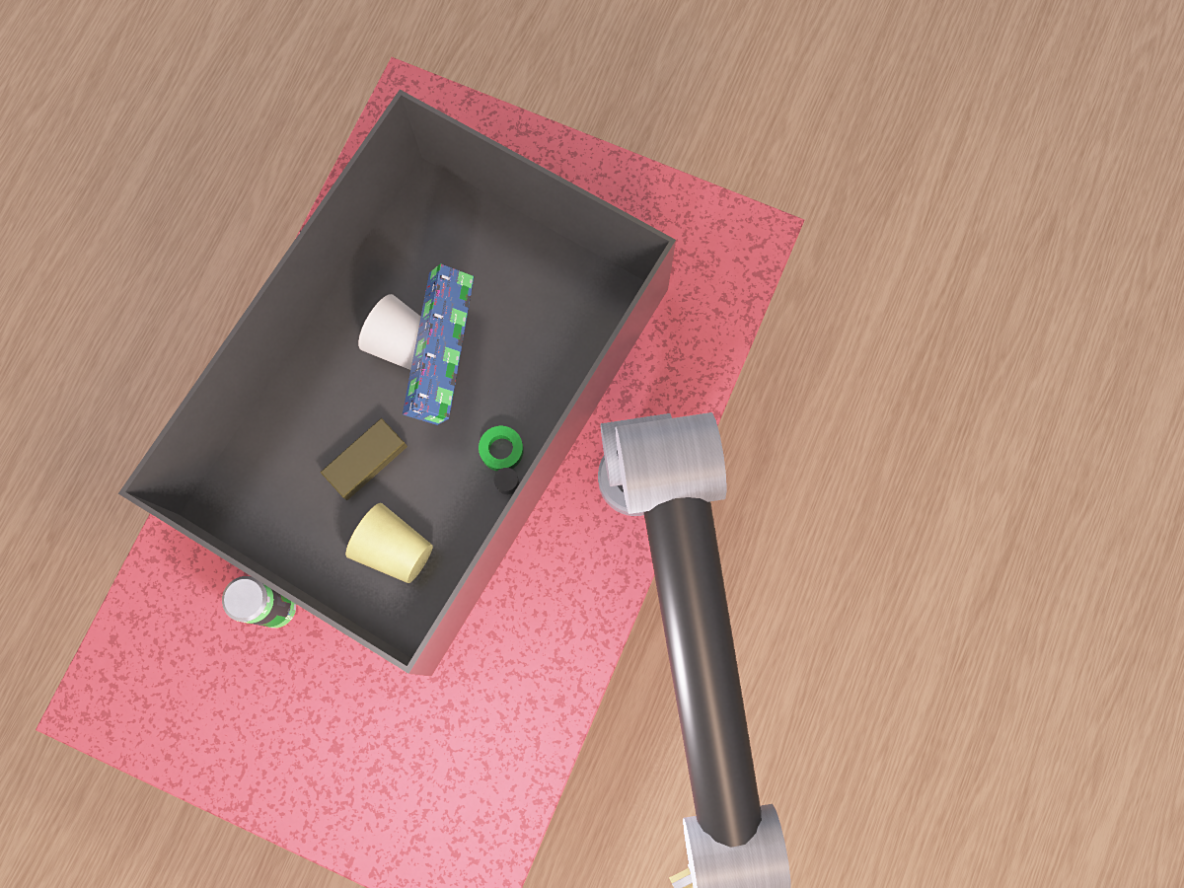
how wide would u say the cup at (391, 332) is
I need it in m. 0.07 metres.
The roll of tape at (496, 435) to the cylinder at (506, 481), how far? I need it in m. 0.06 metres.
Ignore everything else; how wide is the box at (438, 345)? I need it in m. 0.06 metres.
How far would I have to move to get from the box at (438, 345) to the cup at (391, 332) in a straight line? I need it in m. 0.08 metres.
